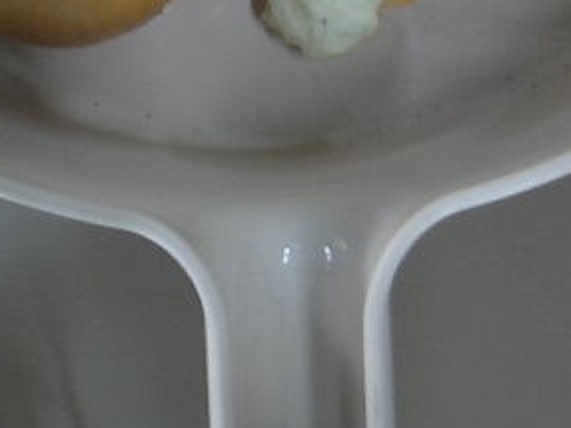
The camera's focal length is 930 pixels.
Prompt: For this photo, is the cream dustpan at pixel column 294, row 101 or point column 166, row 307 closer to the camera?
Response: the cream dustpan at pixel column 294, row 101

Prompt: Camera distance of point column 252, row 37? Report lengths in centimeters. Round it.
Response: 21 cm

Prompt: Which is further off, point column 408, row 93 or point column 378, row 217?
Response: point column 408, row 93

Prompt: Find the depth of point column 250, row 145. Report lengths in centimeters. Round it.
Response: 21 cm

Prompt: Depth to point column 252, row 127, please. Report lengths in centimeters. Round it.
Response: 21 cm

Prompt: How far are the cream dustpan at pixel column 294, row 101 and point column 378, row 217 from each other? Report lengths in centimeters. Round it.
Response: 6 cm

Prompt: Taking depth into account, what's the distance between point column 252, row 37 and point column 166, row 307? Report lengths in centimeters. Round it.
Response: 28 cm

